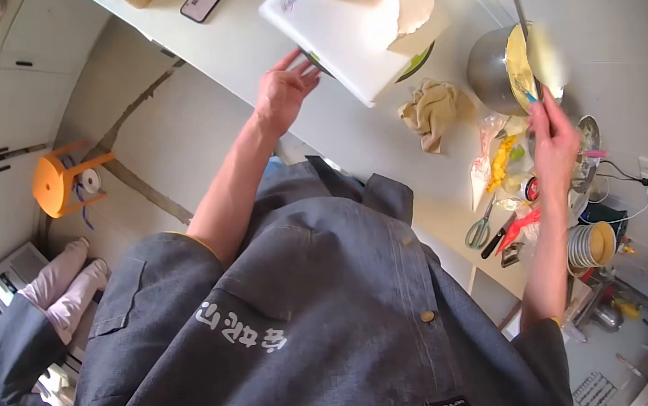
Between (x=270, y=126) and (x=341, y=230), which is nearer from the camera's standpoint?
(x=341, y=230)

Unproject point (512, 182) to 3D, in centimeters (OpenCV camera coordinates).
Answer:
(58.0, -5.4, 72.1)

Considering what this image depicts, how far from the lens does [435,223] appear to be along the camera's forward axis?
2.500 feet

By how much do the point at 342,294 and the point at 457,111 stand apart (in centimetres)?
58.3

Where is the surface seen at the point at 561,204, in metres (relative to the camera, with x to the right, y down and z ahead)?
(0.306, 0.008, 0.265)

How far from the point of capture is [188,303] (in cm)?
19.5

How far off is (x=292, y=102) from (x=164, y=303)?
357mm

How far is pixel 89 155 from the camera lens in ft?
3.938

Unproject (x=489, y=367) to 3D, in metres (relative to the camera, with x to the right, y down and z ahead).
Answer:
(0.143, 0.149, 0.183)

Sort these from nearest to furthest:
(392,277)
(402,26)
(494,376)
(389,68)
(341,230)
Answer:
(494,376), (392,277), (341,230), (402,26), (389,68)

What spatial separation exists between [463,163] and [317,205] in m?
0.514

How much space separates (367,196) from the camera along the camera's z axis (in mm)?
485

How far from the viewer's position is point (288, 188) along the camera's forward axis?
0.452 meters

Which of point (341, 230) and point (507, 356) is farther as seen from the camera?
point (341, 230)

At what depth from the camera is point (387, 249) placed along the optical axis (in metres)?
0.294

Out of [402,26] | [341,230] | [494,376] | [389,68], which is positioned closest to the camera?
[494,376]

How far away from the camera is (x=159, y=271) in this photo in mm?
236

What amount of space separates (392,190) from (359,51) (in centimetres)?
25.8

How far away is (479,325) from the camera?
21.8 centimetres

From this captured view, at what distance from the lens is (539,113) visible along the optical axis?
278 millimetres

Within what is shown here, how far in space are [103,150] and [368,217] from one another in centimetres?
161.5

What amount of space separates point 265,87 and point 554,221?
1.509 ft

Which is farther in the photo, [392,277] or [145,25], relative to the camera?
[145,25]
